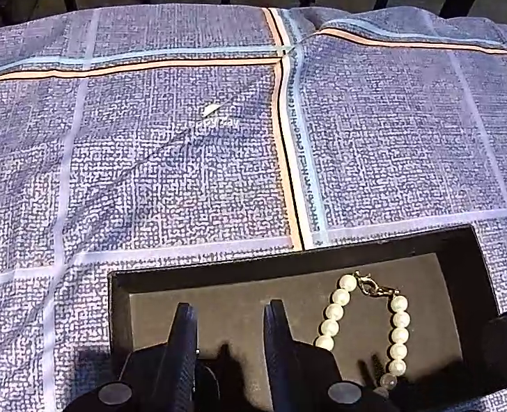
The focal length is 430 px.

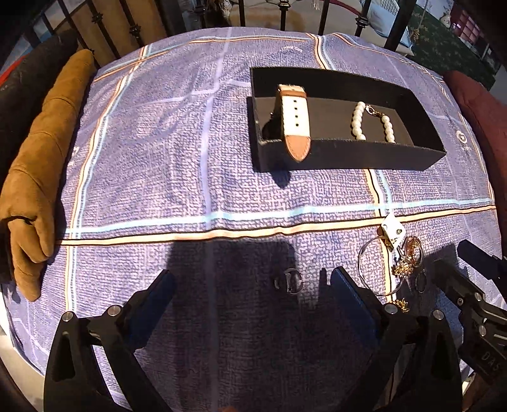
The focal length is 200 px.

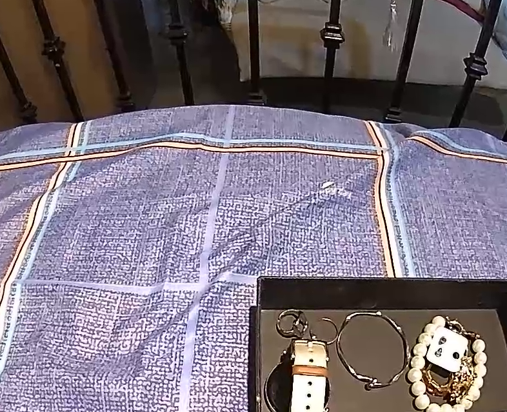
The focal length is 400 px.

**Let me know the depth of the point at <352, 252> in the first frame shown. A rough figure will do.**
Roughly 221 millimetres

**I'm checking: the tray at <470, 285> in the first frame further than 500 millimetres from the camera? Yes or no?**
No

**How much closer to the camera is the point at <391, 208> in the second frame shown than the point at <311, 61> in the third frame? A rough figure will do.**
868 millimetres

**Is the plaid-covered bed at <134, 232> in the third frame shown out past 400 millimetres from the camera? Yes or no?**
No

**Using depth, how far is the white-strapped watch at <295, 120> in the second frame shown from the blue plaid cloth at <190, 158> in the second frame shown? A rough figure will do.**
Roughly 92 millimetres

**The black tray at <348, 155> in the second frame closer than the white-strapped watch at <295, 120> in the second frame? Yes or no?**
No

